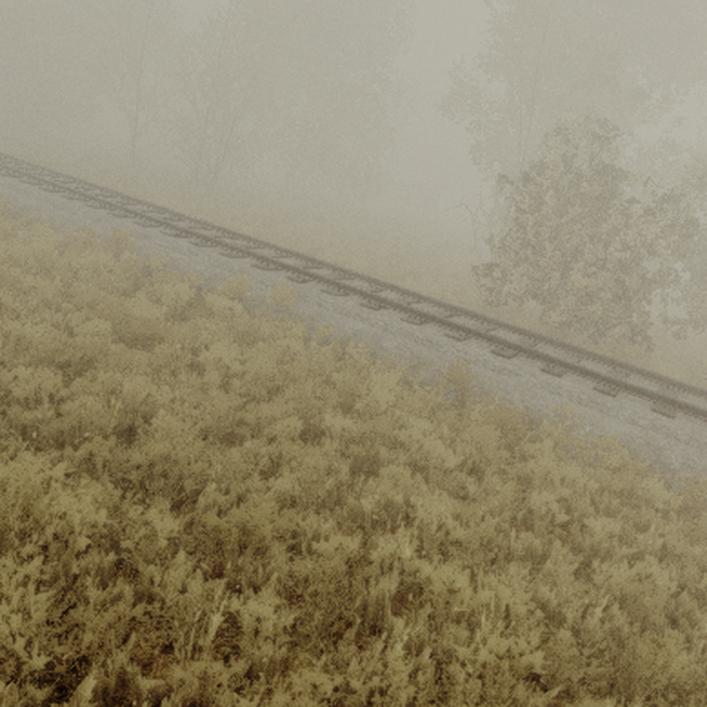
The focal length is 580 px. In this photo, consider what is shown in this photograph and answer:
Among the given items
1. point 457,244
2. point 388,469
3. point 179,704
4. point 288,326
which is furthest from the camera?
point 457,244

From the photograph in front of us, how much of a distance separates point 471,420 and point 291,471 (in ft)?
11.5

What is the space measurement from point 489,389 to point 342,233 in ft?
52.6

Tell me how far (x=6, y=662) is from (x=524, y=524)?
4786mm

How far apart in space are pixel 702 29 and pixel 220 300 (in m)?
24.3

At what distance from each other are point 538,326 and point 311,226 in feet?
42.5

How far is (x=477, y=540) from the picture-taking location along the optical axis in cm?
553

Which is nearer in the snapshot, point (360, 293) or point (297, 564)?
point (297, 564)

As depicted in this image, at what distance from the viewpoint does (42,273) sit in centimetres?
1144

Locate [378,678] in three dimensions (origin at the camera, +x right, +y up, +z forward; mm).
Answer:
(195, -2031, 3924)

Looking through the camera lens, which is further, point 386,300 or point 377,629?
point 386,300

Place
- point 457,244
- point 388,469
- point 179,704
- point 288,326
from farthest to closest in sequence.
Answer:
point 457,244 → point 288,326 → point 388,469 → point 179,704

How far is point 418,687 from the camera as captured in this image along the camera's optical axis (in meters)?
4.11

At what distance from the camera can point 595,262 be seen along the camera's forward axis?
1397cm

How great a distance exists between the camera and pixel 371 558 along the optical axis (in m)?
5.14

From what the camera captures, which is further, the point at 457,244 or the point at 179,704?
the point at 457,244

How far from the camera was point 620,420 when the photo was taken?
353 inches

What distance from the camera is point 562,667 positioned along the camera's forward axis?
14.4ft

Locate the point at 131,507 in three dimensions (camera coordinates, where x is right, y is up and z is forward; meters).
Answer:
(-1.76, -1.23, 5.27)

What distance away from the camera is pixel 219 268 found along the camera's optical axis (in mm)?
13357

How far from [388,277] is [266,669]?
14.9m

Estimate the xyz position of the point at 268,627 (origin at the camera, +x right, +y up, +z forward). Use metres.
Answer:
(-0.56, -1.91, 4.47)

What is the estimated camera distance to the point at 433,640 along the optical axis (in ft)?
15.9
